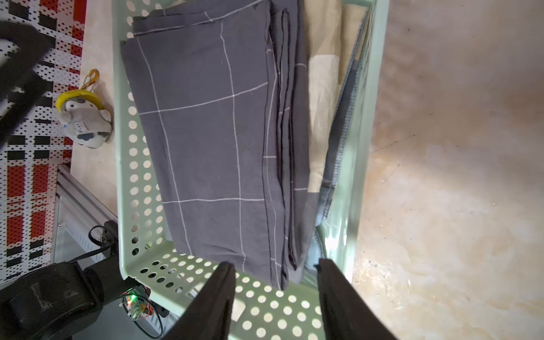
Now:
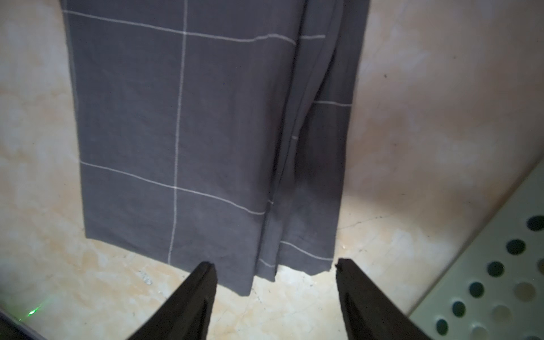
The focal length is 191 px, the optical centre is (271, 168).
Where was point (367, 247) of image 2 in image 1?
[404, 162]
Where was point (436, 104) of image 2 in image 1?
[452, 41]
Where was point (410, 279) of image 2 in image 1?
[444, 185]
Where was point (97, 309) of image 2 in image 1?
hidden
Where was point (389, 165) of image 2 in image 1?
[417, 93]
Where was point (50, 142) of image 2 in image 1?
hidden
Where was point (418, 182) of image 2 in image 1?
[443, 103]
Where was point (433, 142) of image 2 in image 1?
[453, 70]
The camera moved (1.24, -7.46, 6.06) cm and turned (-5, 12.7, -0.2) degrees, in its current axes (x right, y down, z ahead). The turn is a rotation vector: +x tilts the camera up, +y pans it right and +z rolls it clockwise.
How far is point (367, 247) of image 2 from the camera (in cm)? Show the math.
In image 1: (404, 162)
Lens distortion: small
Corrected for the turn = (404, 162) rotated by (5, -12.7, 0.2) degrees = (349, 147)
Shift in y = 147 − 247 = -100 px
Pixels from centre = 147 − 168 = -21 px
Depth = (focal length × move down − pixels from centre × move ahead) / shift = (191 × (-7.46) − (-21) × 6.06) / (-100) = (-1424.86 − (-127.26)) / (-100) = -1297.6 / (-100) = 13.0 cm
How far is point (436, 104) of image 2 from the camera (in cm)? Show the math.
In image 1: (452, 41)
Lens distortion: small, but non-square pixels can throw off triangulation
Depth by eye ≈ 11.4 cm
